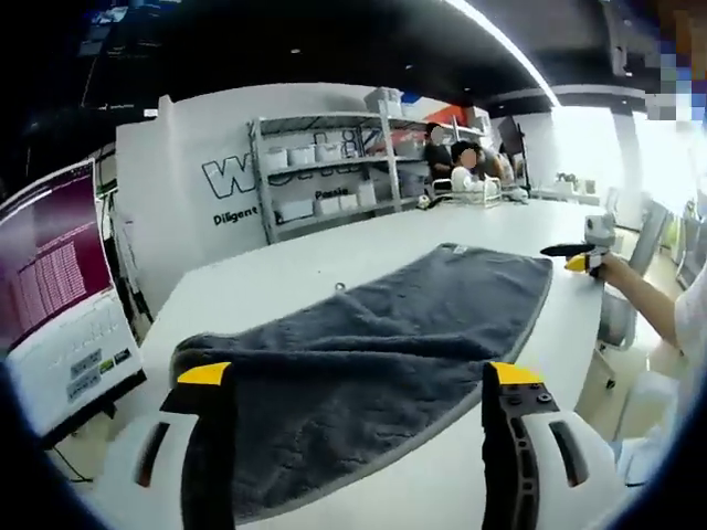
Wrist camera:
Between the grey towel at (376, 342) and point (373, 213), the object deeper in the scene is point (373, 213).
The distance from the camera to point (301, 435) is 0.16 m.
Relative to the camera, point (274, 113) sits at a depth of 2.36 m.
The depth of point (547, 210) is 1.04 m.
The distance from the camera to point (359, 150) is 3.08 m.
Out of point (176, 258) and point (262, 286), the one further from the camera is point (176, 258).
